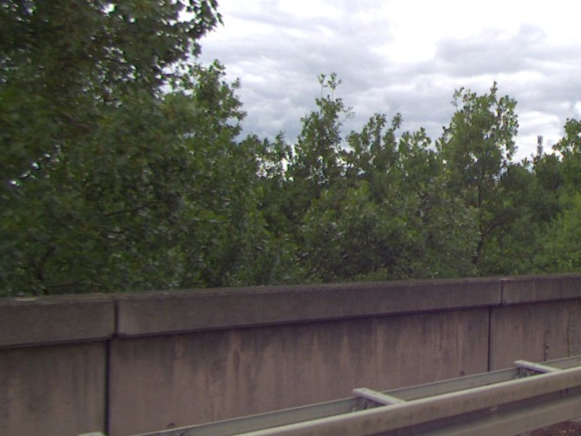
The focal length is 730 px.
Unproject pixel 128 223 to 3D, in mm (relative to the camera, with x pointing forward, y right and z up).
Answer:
(6676, -1349, -44)

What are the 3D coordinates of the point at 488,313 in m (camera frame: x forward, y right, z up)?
(5.58, 1.55, -0.72)

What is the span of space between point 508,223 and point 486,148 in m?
4.52

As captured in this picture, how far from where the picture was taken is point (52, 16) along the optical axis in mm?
4461

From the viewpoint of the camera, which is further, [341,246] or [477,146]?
[477,146]

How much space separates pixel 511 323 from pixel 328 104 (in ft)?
40.7

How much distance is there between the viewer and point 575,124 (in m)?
24.6

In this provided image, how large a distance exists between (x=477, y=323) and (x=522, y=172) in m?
16.0

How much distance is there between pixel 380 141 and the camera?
19700 mm

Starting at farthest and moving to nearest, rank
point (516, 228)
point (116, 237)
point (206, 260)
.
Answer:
point (516, 228) > point (206, 260) > point (116, 237)

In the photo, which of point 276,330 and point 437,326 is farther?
point 437,326

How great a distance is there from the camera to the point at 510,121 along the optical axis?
73.4 ft

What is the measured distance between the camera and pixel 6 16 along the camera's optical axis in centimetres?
507

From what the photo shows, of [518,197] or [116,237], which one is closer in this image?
[116,237]

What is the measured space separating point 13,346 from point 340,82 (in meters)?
15.2

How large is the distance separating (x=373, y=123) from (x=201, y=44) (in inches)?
574

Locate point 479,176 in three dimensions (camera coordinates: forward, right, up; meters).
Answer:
(22.10, 5.86, 1.25)

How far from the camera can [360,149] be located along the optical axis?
747 inches

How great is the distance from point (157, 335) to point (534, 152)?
926 inches

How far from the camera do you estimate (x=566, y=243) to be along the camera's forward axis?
1689 centimetres

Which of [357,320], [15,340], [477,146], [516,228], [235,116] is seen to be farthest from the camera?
[477,146]

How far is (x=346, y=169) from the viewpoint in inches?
670

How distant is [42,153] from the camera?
169 inches
